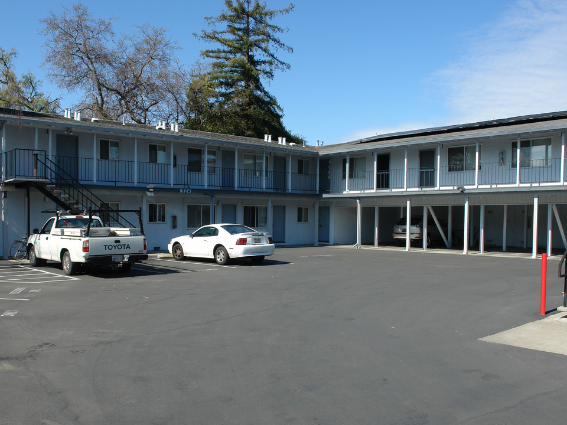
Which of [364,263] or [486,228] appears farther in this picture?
[486,228]

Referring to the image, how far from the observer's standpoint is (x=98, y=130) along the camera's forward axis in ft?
67.9

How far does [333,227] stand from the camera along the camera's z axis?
97.4 ft

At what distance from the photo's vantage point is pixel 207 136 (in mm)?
26112

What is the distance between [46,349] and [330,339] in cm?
389

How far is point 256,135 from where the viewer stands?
1698 inches

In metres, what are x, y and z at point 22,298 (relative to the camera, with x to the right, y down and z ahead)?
(-5.52, 1.82, 10.32)

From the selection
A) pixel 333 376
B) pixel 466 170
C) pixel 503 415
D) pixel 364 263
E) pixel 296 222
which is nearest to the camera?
pixel 503 415

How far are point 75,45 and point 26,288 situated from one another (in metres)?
31.6

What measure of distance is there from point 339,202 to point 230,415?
25274mm

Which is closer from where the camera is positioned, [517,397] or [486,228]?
[517,397]

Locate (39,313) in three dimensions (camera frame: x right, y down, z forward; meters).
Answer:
(-4.38, 1.82, 8.76)

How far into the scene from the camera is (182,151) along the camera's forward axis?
24.8m

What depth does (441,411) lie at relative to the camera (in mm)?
4627

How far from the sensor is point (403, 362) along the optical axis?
6.12 meters

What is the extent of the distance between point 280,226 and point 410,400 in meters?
24.0

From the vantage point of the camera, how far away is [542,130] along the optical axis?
20862 millimetres

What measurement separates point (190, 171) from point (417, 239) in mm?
12602

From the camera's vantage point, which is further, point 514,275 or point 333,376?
point 514,275

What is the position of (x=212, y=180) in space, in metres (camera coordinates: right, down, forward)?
(-3.67, -1.67, 25.69)

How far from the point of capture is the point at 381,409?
183 inches

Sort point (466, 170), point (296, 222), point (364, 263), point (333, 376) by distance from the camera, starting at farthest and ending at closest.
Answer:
point (296, 222) > point (466, 170) > point (364, 263) > point (333, 376)

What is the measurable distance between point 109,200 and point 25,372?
1724cm
